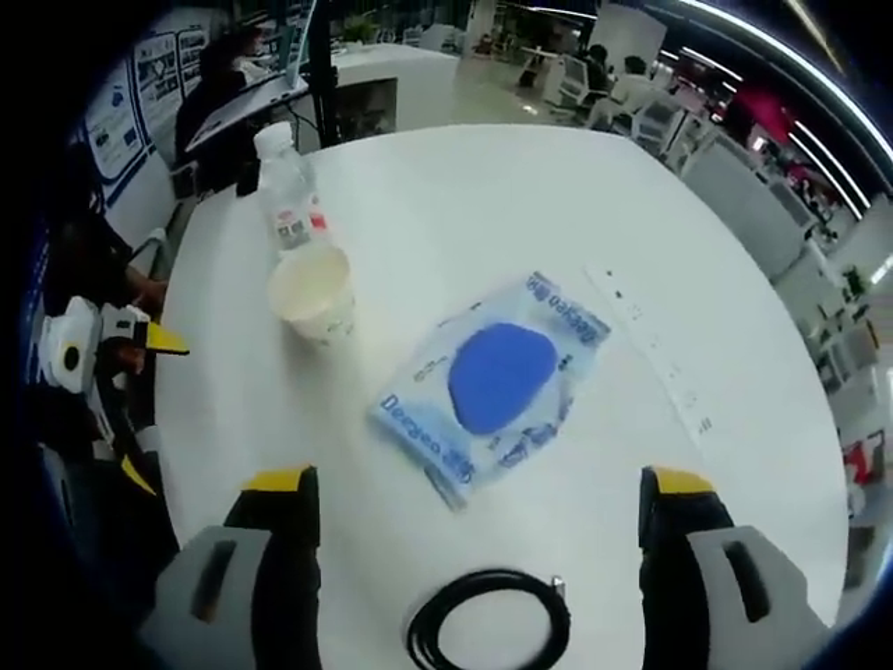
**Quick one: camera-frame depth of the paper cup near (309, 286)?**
That's 19.1 centimeters.

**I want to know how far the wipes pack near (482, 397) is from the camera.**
Approximately 24.0 centimeters.

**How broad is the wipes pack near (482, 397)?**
Something like 13.5 centimeters.

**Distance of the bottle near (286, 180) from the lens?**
The depth is 17.2 centimeters.

